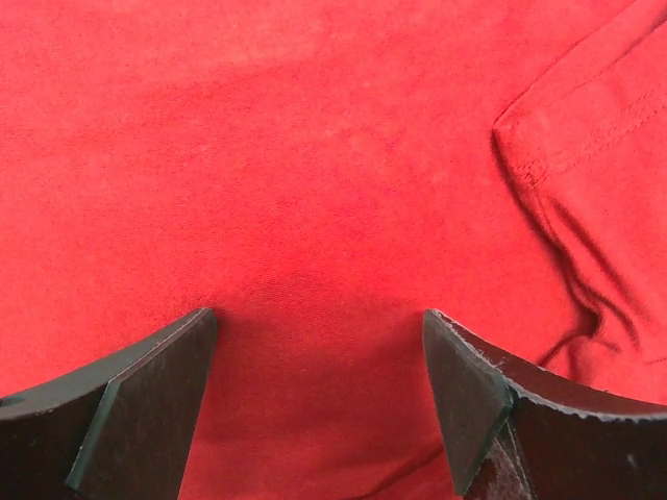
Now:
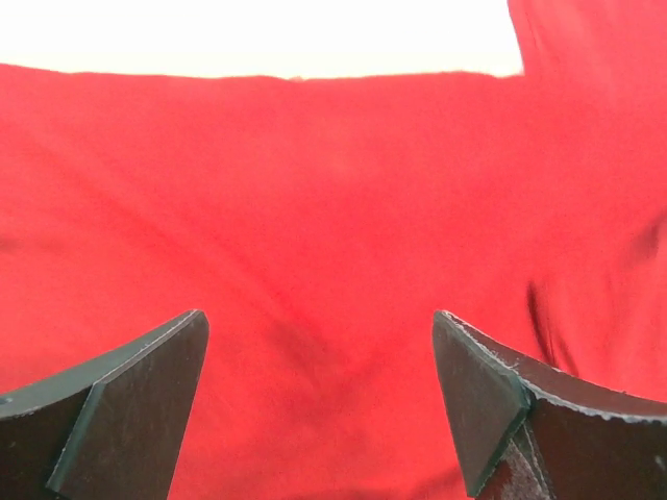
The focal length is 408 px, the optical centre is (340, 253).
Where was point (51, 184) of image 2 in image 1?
out of view
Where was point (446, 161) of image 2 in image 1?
[466, 120]
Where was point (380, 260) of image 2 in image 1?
[375, 298]
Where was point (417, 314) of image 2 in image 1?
hidden
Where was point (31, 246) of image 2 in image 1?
out of view
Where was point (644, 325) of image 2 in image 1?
out of view
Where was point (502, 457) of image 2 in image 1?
on the gripper
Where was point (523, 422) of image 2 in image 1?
on the gripper
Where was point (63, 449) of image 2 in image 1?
on the gripper
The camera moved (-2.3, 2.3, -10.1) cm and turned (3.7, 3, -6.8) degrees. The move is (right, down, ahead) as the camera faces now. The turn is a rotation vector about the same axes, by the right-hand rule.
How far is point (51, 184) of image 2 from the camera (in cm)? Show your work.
Match in image 1: out of view, so can't triangulate
Depth by eye ≈ 23.2 cm
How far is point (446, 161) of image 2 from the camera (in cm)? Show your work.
Match in image 1: (466, 120)
Lens distortion: small
Without the rotation = (466, 120) rotated by (-3.7, -3, 6.8) degrees = (454, 164)
Disparity in x = 454 − 446 = 8 px, too small to triangulate
Depth by eye ≈ 26.8 cm
